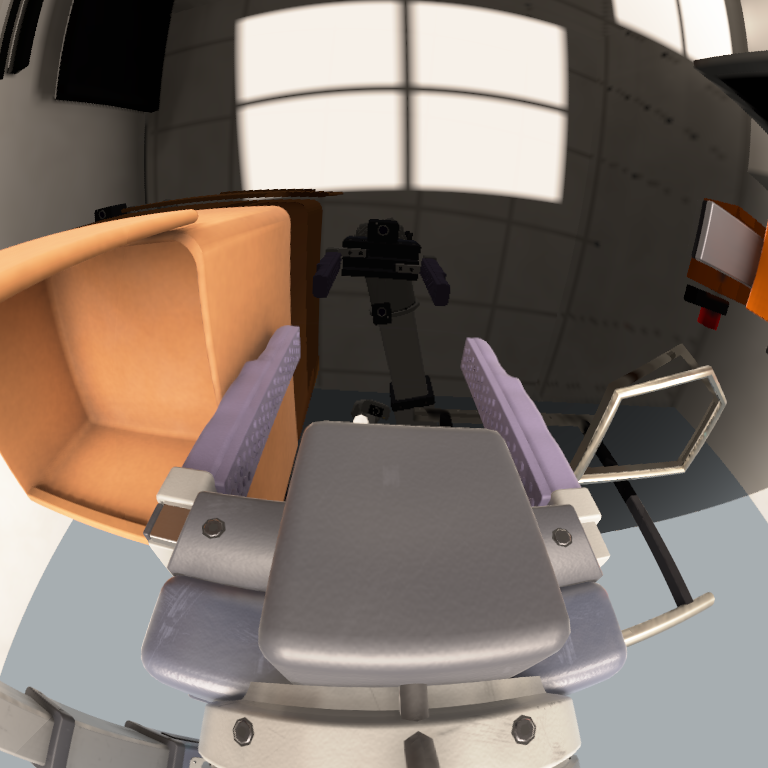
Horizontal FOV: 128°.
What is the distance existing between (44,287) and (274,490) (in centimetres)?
25.0

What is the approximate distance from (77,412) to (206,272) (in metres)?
0.28

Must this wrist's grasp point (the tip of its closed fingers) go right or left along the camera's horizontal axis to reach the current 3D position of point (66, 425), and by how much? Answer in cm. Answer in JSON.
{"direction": "left", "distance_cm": 28.0}

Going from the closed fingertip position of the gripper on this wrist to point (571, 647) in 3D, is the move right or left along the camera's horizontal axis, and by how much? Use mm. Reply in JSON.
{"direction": "right", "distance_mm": 30}

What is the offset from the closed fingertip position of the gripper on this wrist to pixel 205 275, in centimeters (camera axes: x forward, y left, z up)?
(-8.1, 5.0, 1.3)

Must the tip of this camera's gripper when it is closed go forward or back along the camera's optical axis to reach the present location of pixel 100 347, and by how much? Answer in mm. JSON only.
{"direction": "forward", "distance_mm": 42}

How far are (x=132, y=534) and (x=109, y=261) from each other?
0.18 metres

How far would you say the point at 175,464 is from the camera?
22.8 cm

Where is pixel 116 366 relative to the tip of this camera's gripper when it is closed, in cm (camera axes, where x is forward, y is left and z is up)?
(5.1, 21.4, -0.4)

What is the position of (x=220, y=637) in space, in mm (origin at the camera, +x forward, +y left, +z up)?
(37, 24, -37)

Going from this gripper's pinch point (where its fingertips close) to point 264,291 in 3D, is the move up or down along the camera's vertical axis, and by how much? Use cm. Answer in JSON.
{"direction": "up", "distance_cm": 2.3}

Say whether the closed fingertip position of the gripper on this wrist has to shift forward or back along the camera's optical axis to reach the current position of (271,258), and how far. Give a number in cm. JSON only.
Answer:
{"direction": "back", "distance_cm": 1.9}

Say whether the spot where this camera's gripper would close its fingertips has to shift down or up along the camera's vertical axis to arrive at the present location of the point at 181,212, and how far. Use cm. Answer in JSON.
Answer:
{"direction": "up", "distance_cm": 2.4}

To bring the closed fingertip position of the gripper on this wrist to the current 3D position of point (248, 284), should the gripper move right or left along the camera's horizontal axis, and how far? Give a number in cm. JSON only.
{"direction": "left", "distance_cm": 5.2}

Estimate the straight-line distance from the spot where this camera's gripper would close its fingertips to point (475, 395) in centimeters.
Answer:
5.1

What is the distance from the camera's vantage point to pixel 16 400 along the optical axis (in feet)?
0.50

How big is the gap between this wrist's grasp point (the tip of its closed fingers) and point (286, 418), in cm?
8.6

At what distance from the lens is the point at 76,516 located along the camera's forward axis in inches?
6.28

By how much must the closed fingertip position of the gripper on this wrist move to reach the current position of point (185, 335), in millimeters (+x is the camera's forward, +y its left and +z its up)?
(40, 135, 15)

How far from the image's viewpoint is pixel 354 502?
0.04 metres
